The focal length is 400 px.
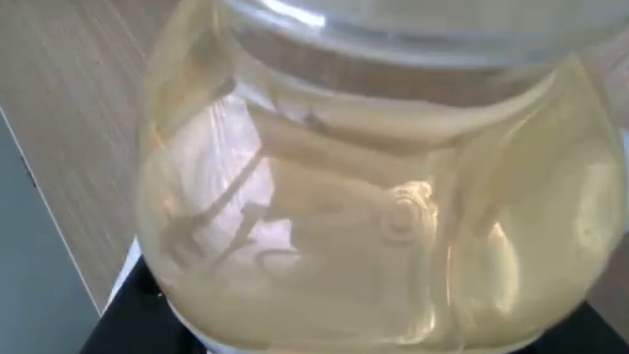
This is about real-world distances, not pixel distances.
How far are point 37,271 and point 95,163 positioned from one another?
0.79 metres

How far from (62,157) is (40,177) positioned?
0.02 m

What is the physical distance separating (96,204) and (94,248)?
3.6 centimetres

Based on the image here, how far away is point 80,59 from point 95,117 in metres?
0.07

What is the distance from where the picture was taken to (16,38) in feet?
1.18

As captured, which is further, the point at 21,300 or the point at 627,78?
the point at 21,300

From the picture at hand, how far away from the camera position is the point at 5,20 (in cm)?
36.8

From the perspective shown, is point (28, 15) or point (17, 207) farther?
point (17, 207)

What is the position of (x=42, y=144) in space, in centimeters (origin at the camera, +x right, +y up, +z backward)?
(-22.1, 2.6, -30.9)

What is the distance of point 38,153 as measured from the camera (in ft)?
1.00

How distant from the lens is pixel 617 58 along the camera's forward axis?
372 millimetres

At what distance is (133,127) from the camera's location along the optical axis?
0.33 meters

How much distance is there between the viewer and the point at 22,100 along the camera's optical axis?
0.33 metres

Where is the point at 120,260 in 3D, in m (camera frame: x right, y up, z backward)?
(-0.140, -0.060, -0.275)

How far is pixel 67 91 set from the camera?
0.34 m

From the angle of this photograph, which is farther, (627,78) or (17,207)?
(17,207)

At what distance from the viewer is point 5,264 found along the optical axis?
0.89 metres
